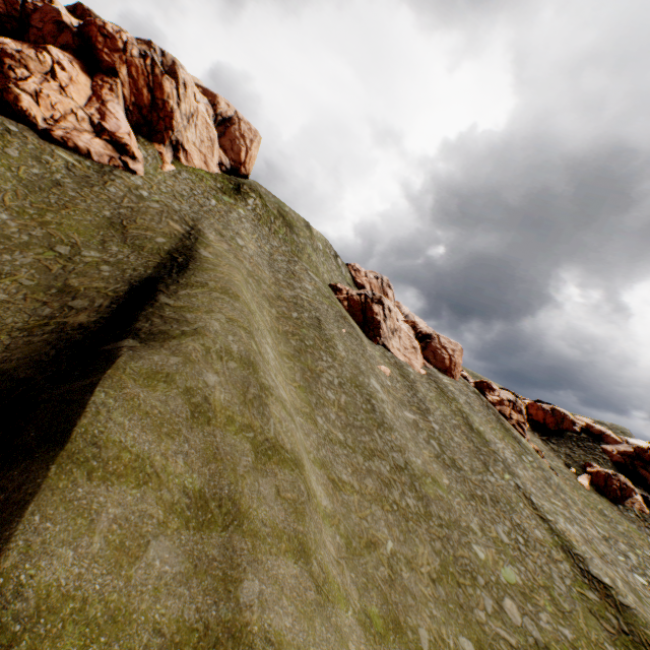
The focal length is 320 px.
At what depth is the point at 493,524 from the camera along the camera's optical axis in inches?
1038

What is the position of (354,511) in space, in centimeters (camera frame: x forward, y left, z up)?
(1853, -171, -1063)

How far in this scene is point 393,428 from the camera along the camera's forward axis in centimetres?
2797

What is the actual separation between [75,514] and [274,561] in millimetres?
6323

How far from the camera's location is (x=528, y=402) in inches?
2534

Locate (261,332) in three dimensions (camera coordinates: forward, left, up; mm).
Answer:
(22344, 4364, -524)

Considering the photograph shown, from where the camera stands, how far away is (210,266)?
80.6 feet

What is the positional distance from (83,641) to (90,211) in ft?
91.7

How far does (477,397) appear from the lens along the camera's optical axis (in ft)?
160

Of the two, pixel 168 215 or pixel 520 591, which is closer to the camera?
pixel 520 591

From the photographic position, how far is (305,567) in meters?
12.1

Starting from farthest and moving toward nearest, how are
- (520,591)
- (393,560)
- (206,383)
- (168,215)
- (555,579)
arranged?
(168,215) → (555,579) → (520,591) → (393,560) → (206,383)

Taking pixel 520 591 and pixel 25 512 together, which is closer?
pixel 25 512

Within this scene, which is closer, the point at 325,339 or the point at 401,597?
the point at 401,597

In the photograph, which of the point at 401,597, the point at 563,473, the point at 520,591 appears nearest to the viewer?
the point at 401,597

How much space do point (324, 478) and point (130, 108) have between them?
44.5m

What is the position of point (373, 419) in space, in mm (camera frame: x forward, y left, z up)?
(27062, -4017, -7907)

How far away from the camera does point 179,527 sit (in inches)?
387

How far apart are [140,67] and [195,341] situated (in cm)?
3944

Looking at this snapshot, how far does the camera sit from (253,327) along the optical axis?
822 inches

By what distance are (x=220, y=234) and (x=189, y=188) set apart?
9641 millimetres

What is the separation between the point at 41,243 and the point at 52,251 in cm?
94

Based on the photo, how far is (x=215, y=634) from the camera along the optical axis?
8.50 meters
